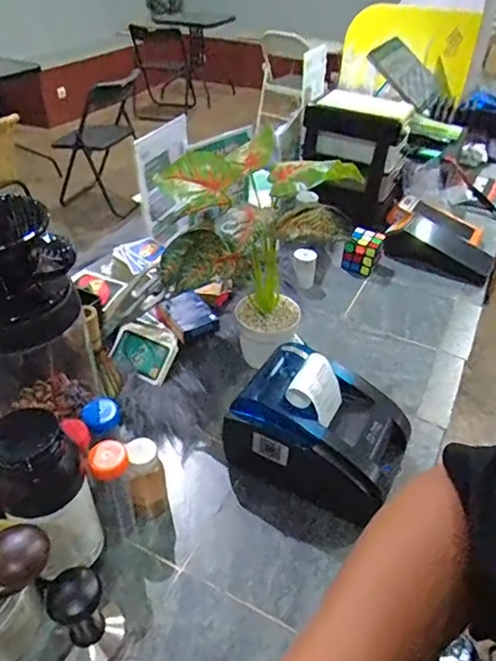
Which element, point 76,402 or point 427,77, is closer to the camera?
point 76,402

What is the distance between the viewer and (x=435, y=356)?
73.4cm

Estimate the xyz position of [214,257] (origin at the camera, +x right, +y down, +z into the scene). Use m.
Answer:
(-0.039, -0.083, 0.584)

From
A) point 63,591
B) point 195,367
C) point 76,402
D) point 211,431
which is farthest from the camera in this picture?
point 195,367

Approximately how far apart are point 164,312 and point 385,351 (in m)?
0.324

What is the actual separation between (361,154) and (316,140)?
0.097 meters

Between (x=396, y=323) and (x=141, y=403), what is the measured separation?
405 millimetres

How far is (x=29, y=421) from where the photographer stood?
385mm

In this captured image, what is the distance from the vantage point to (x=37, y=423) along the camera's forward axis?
38.9 cm

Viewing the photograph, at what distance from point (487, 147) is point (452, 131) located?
0.573 ft

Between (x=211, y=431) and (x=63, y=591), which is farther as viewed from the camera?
(x=211, y=431)

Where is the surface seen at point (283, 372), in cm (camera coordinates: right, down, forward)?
(3.8, 4.5, 54.4)

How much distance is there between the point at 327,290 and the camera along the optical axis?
842 millimetres

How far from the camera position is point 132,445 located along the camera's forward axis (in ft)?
1.600

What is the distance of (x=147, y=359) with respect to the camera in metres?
0.670

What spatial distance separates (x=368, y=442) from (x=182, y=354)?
0.277 metres

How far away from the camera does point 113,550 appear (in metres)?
0.498

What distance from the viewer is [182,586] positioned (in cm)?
47.7

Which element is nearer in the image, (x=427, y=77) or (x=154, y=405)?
(x=154, y=405)

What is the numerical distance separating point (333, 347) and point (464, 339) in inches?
7.88

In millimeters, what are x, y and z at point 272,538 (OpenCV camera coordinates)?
(25, 210, 516)

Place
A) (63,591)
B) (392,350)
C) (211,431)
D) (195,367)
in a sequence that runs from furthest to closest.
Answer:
(392,350) → (195,367) → (211,431) → (63,591)

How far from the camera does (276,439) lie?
51.8 centimetres
